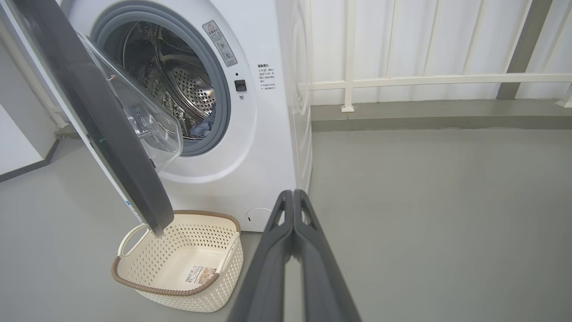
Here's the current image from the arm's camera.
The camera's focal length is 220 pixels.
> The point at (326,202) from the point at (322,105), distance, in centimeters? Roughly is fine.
It comes to 72 cm.
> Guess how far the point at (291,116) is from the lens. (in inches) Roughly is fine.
About 18 in from the camera.
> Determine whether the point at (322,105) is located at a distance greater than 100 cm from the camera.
Yes.
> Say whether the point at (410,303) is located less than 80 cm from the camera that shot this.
Yes.
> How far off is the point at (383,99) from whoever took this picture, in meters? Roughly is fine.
Looks like 1.26 m.
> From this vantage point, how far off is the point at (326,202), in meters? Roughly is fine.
Maybe 0.75 m.
